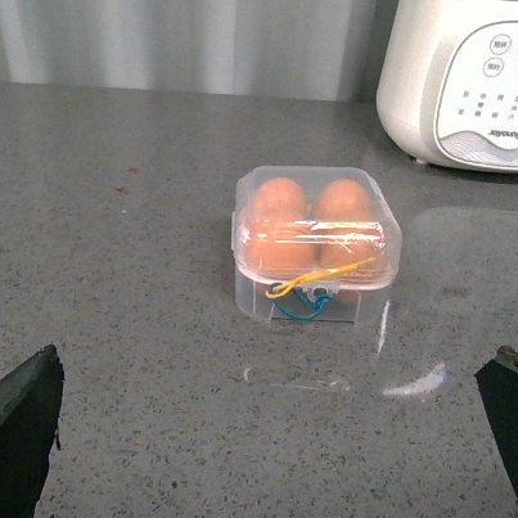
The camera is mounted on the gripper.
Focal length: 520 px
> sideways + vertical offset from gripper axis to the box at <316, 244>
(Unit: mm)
45 millimeters to the right / 75 millimeters down.
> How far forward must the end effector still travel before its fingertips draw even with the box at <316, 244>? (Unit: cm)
18.7 centimeters.
